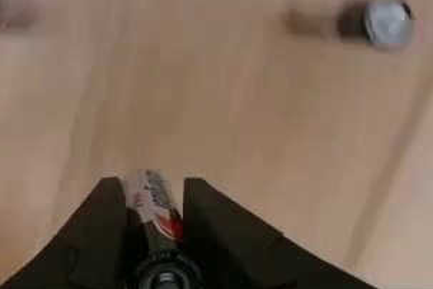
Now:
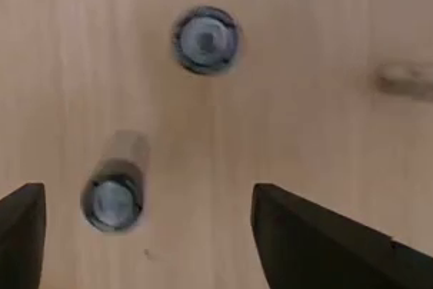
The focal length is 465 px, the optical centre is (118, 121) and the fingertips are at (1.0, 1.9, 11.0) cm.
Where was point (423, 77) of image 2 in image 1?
[328, 12]
